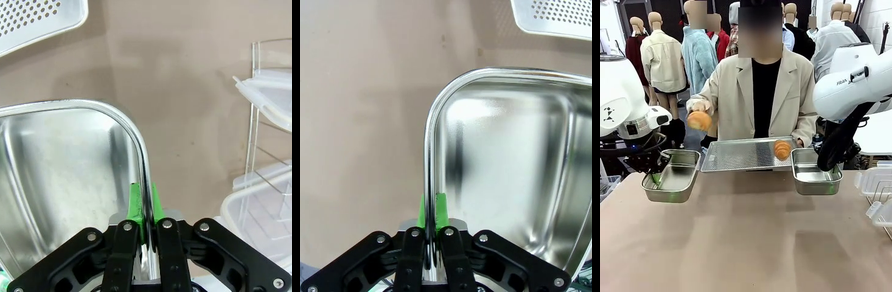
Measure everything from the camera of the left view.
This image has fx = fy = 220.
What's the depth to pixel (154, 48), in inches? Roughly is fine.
11 in
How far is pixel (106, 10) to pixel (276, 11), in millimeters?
251 mm
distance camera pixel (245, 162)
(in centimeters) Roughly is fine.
32 cm
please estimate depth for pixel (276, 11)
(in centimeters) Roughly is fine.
25 cm
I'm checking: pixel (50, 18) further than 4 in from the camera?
Yep
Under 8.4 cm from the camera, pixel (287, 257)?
Nope
